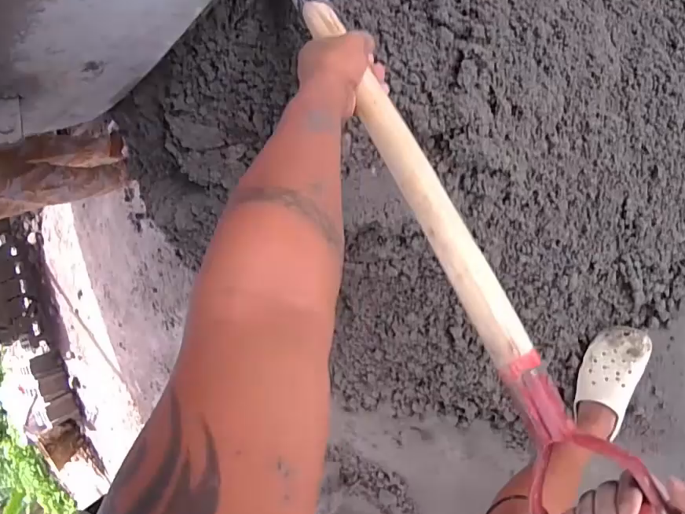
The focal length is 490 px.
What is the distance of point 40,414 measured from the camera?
8.570 ft

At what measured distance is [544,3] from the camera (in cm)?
61.2

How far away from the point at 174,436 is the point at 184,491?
0.027 meters

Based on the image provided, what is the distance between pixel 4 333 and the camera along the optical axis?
2405mm

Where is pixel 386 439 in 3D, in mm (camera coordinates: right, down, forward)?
(114, 505, 1282)

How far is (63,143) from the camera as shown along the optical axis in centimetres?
136.1

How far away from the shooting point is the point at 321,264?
11.68 inches

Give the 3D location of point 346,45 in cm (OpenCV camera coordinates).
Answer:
(-0.4, -21.0, 45.2)

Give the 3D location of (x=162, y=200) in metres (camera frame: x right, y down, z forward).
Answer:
(-0.321, -0.108, 0.824)

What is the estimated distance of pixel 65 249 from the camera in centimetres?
224.6

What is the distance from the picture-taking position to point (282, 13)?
0.631m

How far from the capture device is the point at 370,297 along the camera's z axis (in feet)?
2.860

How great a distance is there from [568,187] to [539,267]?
147 mm

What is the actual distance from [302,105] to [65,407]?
117.39 inches

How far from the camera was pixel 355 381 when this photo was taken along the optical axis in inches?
47.09
